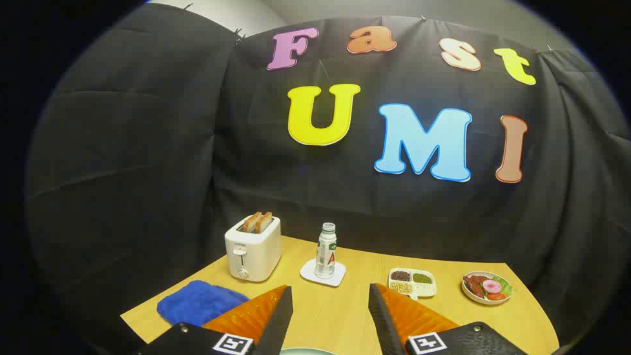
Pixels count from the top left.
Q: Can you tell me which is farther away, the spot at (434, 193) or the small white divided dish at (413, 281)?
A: spot at (434, 193)
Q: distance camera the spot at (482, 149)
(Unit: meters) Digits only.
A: 0.75
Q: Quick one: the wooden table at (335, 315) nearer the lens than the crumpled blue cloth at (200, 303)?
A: No.
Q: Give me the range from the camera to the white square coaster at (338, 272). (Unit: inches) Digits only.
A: 28
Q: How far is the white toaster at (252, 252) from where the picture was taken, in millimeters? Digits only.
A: 587
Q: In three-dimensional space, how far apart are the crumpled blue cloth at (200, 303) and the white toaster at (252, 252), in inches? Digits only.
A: 10
